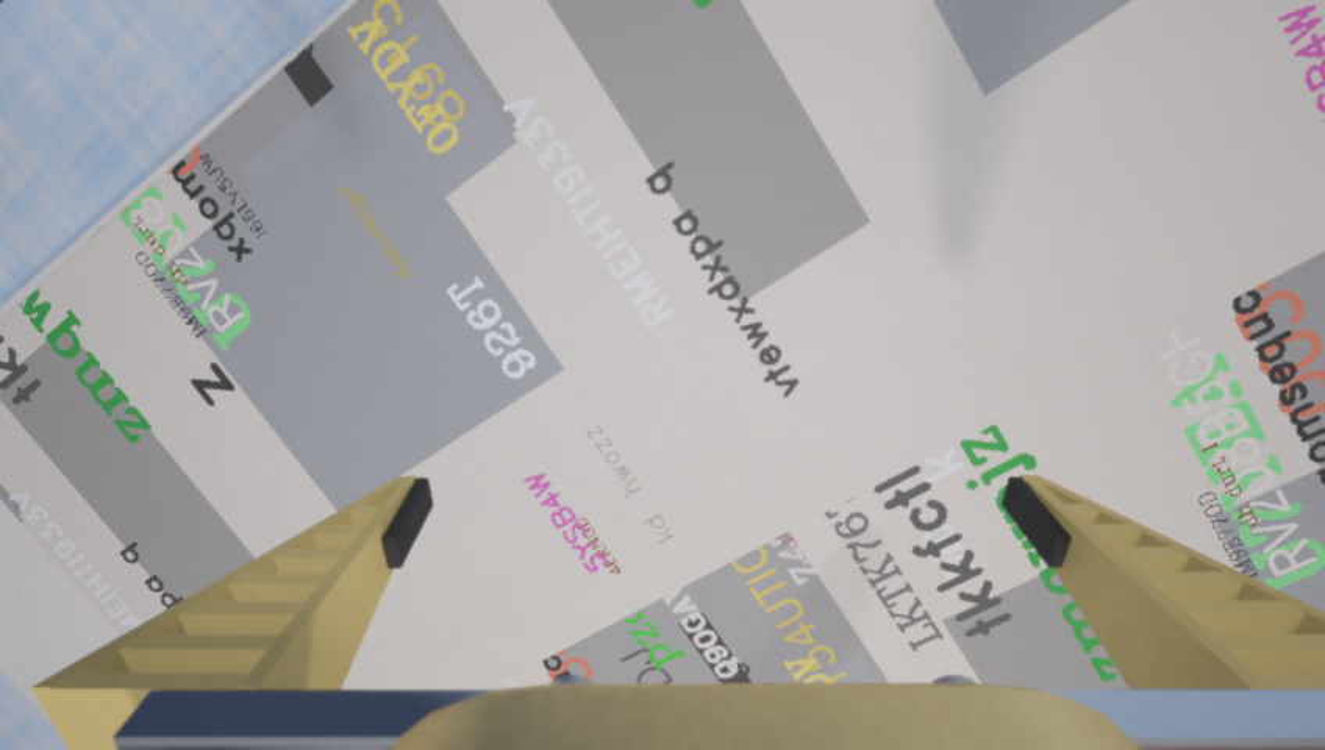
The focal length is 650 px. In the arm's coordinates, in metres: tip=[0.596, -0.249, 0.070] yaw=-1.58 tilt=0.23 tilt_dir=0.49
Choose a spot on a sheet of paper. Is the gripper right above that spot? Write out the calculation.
Sheet of paper: at (707, 330)
Spot straight below the gripper: (722, 435)
Error right in the picture ≈ -0.003 m
Error up in the picture ≈ 0.022 m
Picture right, in the arm's axes = (cos(yaw), sin(yaw)) = (cos(-1.58), sin(-1.58)) = (-0.009, -1.000)
Picture up, in the arm's axes = (-sin(yaw), cos(yaw)) = (1.000, -0.009)
Move = error right × picture right + error up × picture up = -0.003 × (-0.009, -1.000) + 0.022 × (1.000, -0.009) = (0.022, 0.003) m
Target = tip + move = (0.596, -0.249) + (0.022, 0.003) = (0.618, -0.246) m
Length of the move = √(0.022² + 0.003²) = 0.022 m
Lined up (within 0.02 m)? 0.022 ≥ 0.02, so no
